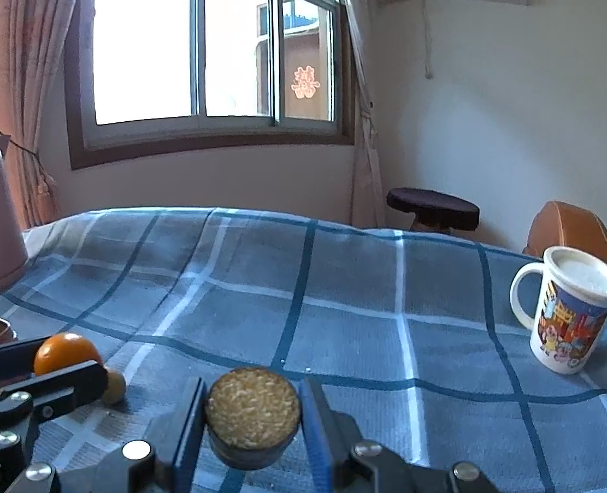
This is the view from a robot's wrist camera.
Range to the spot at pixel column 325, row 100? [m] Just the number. 2.207
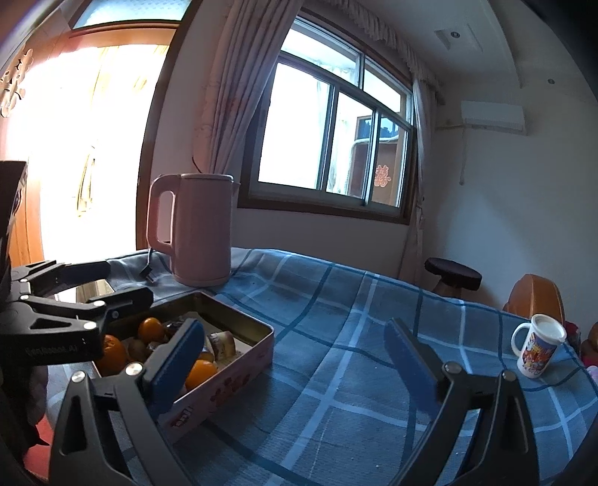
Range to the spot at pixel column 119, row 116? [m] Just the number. 0.749
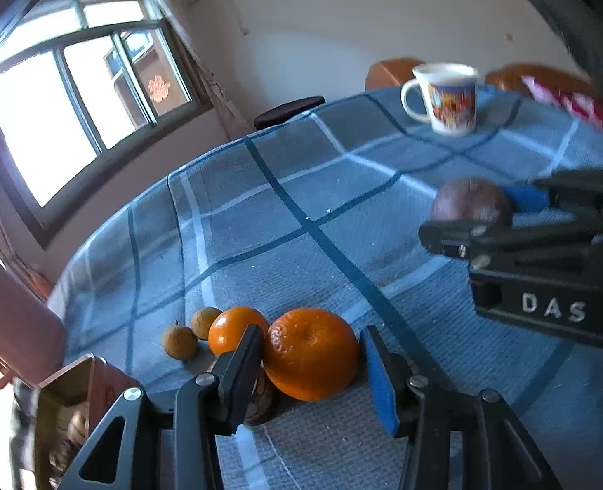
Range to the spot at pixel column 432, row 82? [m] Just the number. 0.246
